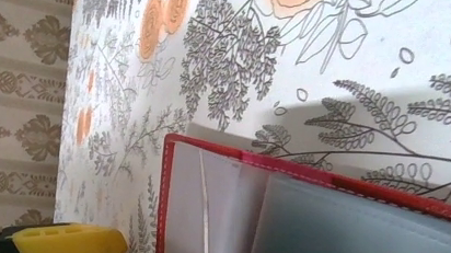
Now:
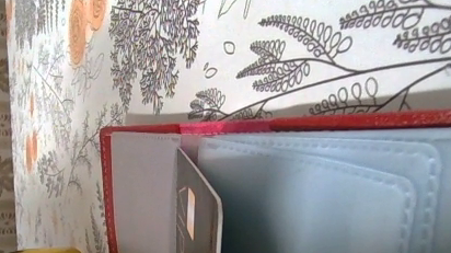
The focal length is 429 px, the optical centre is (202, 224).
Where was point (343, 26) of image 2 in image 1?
[410, 111]
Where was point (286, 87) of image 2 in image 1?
[349, 146]
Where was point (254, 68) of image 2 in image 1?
[322, 121]
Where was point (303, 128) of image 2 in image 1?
[359, 190]
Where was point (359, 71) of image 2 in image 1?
[417, 154]
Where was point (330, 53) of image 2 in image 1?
[394, 130]
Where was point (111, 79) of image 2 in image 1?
[179, 84]
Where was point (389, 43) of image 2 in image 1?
[447, 139]
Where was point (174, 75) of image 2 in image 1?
[244, 101]
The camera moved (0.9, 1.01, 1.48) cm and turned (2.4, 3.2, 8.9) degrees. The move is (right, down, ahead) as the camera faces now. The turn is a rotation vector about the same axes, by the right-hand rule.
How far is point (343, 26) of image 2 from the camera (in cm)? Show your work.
Same point in image 1: (410, 111)
Lens distortion: small
With the camera's turn undone = (410, 111) rotated by (-2.4, -3.2, -8.9) degrees = (361, 105)
Shift in y = 105 - 26 = 79 px
Pixels from centre = 105 - 224 = -119 px
Depth = (focal length * move down - pixels from centre * move ahead) / shift = (429 * 1.01 - (-119) * 1.48) / 79 = (433.29 - (-176.12)) / 79 = 609.41 / 79 = 7.7 cm
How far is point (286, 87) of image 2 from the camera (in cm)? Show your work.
Same point in image 1: (349, 146)
Lens distortion: small
With the camera's turn undone = (349, 146) rotated by (-2.4, -3.2, -8.9) degrees = (310, 146)
Shift in y = 146 - 87 = 59 px
Pixels from centre = 146 - 224 = -78 px
Depth = (focal length * move down - pixels from centre * move ahead) / shift = (429 * 1.01 - (-78) * 1.48) / 59 = (433.29 - (-115.44)) / 59 = 548.73 / 59 = 9.3 cm
